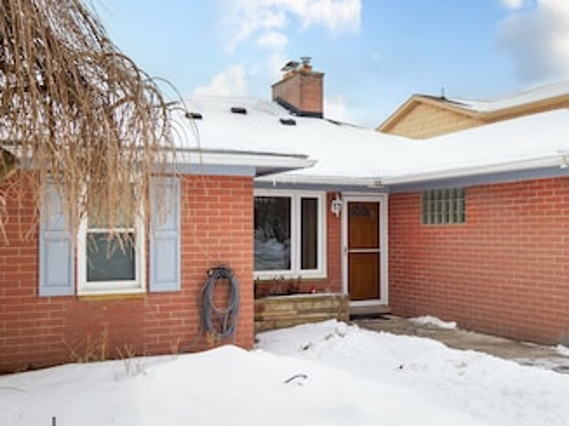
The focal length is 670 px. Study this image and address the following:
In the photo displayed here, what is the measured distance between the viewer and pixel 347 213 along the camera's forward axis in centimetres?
1303

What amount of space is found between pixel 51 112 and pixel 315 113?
12194mm

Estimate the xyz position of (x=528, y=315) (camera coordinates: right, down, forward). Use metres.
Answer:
(3.55, 1.50, 9.46)

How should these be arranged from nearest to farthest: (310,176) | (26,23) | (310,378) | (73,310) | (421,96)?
1. (26,23)
2. (310,378)
3. (73,310)
4. (310,176)
5. (421,96)

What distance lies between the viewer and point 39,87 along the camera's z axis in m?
5.10

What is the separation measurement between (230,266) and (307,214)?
4.31 meters

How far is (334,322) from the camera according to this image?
10.5m

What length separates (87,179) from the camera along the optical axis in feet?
17.9

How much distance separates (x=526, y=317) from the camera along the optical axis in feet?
31.1

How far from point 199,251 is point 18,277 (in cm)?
207

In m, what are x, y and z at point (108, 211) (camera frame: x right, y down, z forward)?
(-1.42, -0.01, 5.60)

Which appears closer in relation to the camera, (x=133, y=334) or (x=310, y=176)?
(x=133, y=334)

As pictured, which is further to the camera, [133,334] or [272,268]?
[272,268]

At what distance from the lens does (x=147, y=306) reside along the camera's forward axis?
326 inches

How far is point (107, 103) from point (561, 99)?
14497 millimetres

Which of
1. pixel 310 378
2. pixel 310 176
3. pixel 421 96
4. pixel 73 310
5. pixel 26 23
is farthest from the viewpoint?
pixel 421 96

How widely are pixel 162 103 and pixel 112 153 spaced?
27.1 inches

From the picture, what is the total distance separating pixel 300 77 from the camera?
16800mm

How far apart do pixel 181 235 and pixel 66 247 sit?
133cm

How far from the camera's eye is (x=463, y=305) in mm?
10870

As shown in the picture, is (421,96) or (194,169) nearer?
(194,169)

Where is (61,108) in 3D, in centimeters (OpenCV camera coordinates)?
(-162, -76, 509)

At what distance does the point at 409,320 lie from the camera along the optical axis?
11.7 metres
